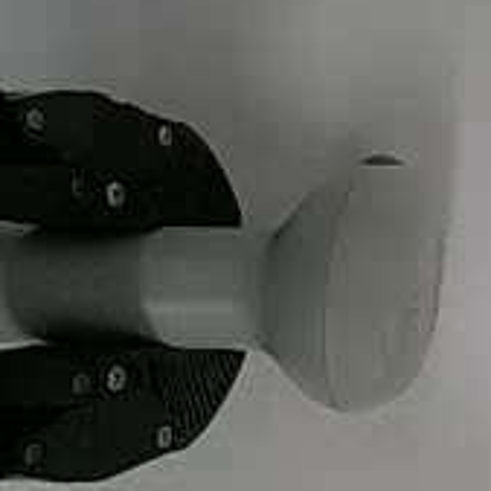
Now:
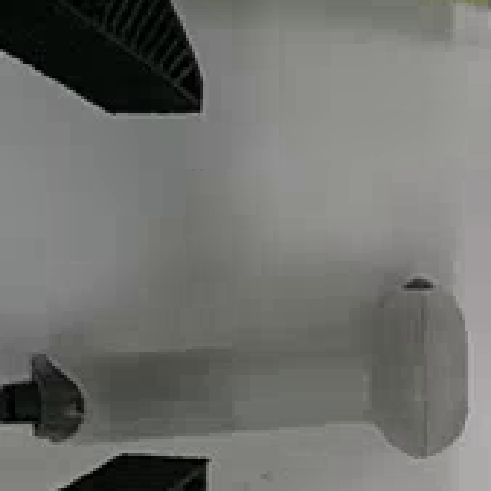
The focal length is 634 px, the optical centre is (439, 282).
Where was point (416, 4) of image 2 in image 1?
out of view
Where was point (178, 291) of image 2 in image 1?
[157, 69]
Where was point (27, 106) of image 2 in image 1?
out of view
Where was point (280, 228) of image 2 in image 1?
out of view
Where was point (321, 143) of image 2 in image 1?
out of view
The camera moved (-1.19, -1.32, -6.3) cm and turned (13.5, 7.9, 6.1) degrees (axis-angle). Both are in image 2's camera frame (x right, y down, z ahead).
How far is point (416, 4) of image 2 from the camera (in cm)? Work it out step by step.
In image 1: out of view, so can't triangulate
Depth ≈ 29.4 cm
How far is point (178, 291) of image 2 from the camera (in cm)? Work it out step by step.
In image 1: (157, 69)
Lens distortion: small
Corrected for the turn = (157, 69) rotated by (-13.5, -7.9, -6.1) degrees = (46, 252)
Disparity in x = 46 - 178 = -132 px
Pixels from centre = 46 - 439 = -393 px
Depth = (focal length · move right - pixels from centre · move ahead) / disparity = (634 · (-1.19) - (-393) · (-6.3)) / (-132) = (-754.46 - 2475.9) / (-132) = -3230.36 / (-132) = 24.5 cm
